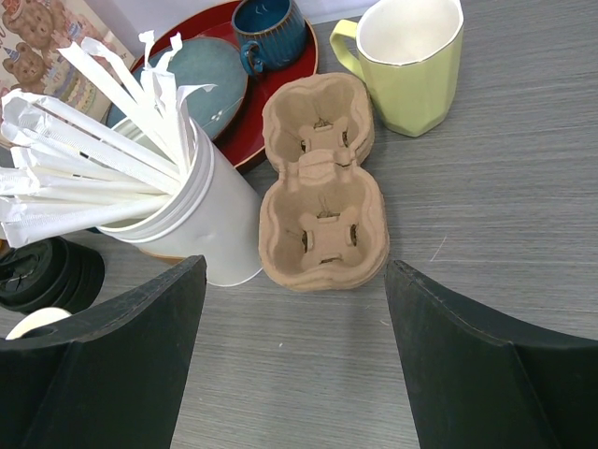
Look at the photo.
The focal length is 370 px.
The spot at pixel (395, 124) and the spot at pixel (198, 99): which one is nearer to the camera? Answer in a sentence.
It's the spot at pixel (395, 124).
Relative to the camera, is the spot at pixel (461, 21) nearer than the spot at pixel (328, 328)?
yes
What is the distance between the camera and the spot at pixel (62, 349) (millimetres)? No need to be exact. Tell me briefly.
Around 61 mm.
